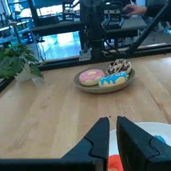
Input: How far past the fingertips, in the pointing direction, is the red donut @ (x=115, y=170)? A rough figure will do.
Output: The red donut @ (x=115, y=170): 8 centimeters.
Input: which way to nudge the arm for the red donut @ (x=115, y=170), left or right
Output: Right, judging by the image.
